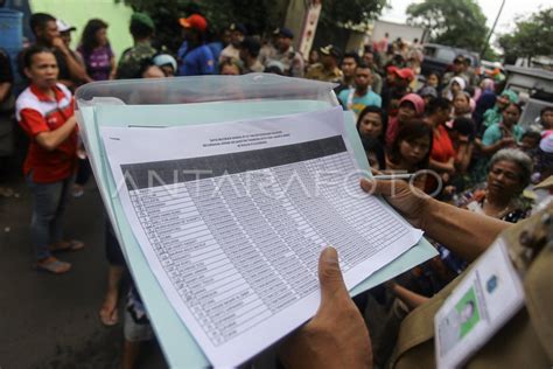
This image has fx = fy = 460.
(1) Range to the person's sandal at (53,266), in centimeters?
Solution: 301.1 centimeters.
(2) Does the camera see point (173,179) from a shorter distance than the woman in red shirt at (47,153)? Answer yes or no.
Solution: Yes.
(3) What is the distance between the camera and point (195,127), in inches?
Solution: 55.7 inches.
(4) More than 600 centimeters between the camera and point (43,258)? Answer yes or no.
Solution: No.
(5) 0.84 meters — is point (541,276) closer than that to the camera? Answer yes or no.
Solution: No.
